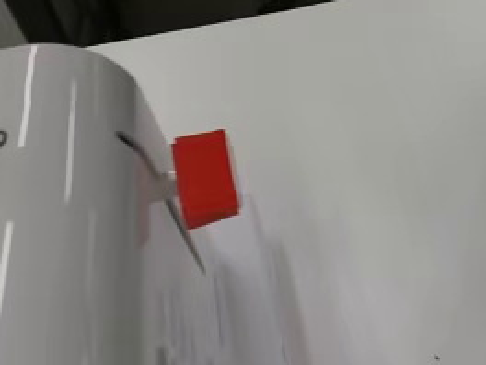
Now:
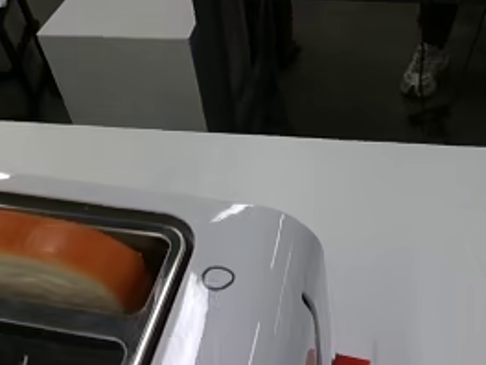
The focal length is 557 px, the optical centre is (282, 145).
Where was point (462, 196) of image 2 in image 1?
[305, 60]
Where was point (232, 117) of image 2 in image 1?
hidden
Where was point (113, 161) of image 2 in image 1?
out of view
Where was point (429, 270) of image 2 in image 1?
[284, 145]
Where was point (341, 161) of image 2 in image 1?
[168, 55]
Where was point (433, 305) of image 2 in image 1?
[294, 180]
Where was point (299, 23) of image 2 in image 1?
out of view
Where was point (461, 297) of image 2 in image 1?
[321, 164]
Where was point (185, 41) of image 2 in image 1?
out of view
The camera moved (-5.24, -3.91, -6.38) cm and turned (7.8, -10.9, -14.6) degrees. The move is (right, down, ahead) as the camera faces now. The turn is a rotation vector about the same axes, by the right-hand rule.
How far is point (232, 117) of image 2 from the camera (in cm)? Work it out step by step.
Same point in image 1: hidden, so can't triangulate
Depth by eye: about 148.3 cm
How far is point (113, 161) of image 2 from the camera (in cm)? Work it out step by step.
Same point in image 1: out of view, so can't triangulate
Depth by eye: about 59.8 cm
